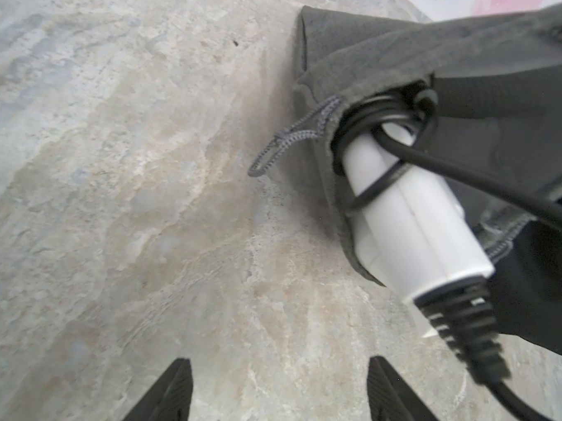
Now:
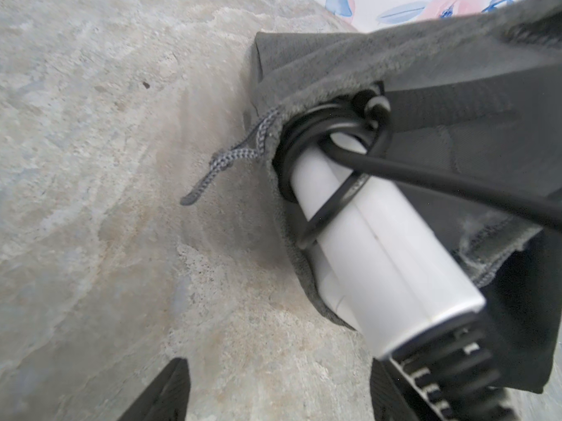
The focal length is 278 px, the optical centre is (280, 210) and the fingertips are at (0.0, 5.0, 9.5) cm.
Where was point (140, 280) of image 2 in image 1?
[232, 193]
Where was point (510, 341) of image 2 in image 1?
[539, 293]
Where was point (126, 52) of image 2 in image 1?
[221, 15]
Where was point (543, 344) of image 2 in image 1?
out of view
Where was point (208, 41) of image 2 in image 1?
[282, 9]
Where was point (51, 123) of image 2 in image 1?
[173, 67]
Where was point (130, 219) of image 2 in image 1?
[225, 147]
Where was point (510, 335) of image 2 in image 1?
[539, 287]
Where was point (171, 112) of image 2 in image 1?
[253, 68]
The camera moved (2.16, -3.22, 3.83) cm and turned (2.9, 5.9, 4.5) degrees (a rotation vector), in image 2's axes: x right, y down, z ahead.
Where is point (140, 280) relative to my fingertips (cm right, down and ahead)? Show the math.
Match in image 1: (232, 193)
Lens distortion: small, but non-square pixels can throw off triangulation
Depth ≈ 14.5 cm
Right of the camera ≈ -7.3 cm
Down from the camera ≈ 3.4 cm
Offset = (right, down, depth) - fingertips = (-7.3, 3.4, 14.5) - (0.0, 5.0, 9.5) = (-7.3, -1.6, 5.0) cm
Would closing now pinch that exact spot? no
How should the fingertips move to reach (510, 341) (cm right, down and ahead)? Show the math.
Match in image 1: (539, 293)
Lens distortion: small
Corrected for the turn = (539, 293) rotated by (-2.9, -5.9, -4.5) degrees = (499, 283)
Disparity in y = 283 - 341 = -58 px
Pixels from centre = 283 - 210 = 73 px
Depth = (focal length * move down - pixels from centre * move ahead) / disparity = (278 * (-3.22) - 73 * 3.83) / (-58) = (-895.16 - 279.59) / (-58) = -1174.75 / (-58) = 20.3 cm
Right of the camera ≈ 16.8 cm
Down from the camera ≈ 9.0 cm
Offset = (right, down, depth) - fingertips = (16.8, 9.0, 20.3) - (0.0, 5.0, 9.5) = (16.8, 4.0, 10.8) cm
Would closing now pinch that exact spot? no
